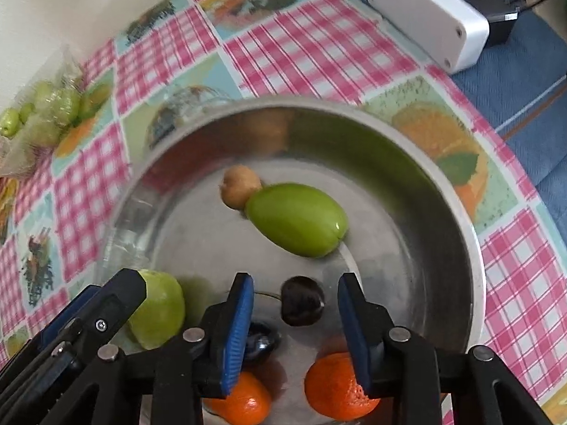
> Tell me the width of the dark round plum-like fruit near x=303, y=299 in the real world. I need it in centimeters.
2.3
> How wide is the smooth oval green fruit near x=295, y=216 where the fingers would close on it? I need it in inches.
1.4
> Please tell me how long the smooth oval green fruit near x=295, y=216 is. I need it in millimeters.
50
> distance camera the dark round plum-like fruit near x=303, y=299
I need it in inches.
5.6
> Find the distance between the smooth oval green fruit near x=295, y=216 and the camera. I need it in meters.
0.142
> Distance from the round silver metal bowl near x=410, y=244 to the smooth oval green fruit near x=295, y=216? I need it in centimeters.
6.8
